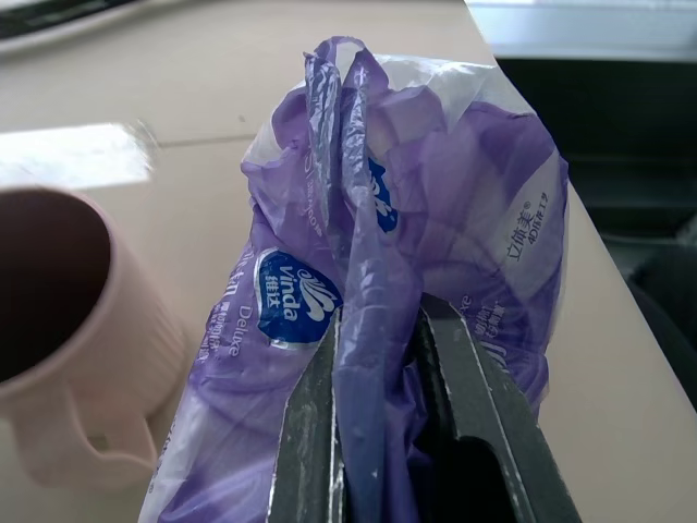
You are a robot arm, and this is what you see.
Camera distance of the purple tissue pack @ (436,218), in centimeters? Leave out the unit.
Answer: 11.3
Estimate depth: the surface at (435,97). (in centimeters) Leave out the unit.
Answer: 11.3
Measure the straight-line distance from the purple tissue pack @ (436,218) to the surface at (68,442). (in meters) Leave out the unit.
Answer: 0.147
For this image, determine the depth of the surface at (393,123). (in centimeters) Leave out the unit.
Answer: 10.8
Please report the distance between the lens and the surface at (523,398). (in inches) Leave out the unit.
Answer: 2.5
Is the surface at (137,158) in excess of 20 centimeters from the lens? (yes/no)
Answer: Yes.
